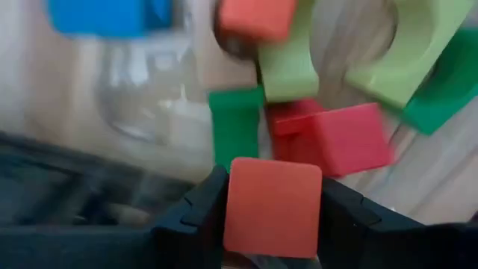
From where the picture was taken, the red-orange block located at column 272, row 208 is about 7.8 centimeters away.
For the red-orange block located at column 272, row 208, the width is 3.0 centimeters.
